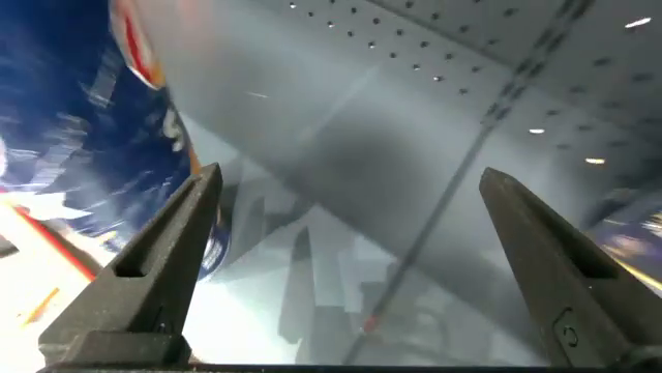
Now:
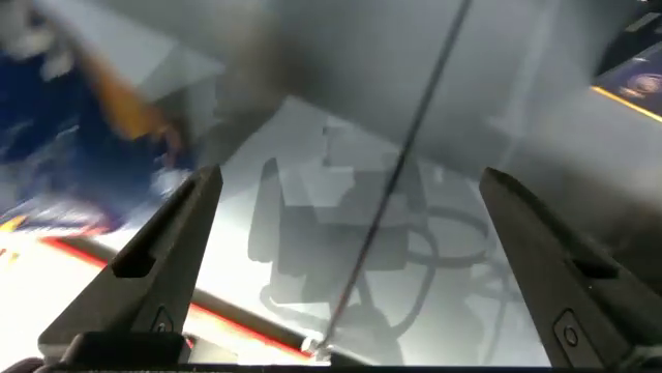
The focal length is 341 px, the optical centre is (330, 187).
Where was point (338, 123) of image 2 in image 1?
[352, 232]
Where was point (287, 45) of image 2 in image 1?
[323, 166]
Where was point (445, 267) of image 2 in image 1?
out of view
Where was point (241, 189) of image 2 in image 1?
[260, 270]
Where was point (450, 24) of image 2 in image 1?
[456, 171]
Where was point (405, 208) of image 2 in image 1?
[400, 317]
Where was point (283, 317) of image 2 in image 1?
out of view
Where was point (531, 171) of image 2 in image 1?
[523, 306]
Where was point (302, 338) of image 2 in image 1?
out of view
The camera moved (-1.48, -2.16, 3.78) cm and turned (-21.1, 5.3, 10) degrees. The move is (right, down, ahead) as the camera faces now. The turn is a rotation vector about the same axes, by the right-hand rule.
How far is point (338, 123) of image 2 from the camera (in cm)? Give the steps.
Same point in image 1: (352, 232)
Lens distortion: small
Without the rotation = (352, 232) rotated by (21.1, -5.3, -10) degrees = (317, 103)
Parallax in x = 317 − 338 = -21 px
Pixels from centre = 317 − 330 = -13 px
Depth = (focal length × move right − pixels from centre × move ahead) ÷ parallax = (341 × (-1.48) − (-13) × 3.78) ÷ (-21) = (-504.68 − (-49.14)) ÷ (-21) = -455.54 ÷ (-21) = 21.7 cm
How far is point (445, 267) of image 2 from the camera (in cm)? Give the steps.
Same point in image 1: out of view, so can't triangulate
Estimated depth ≈ 20.8 cm
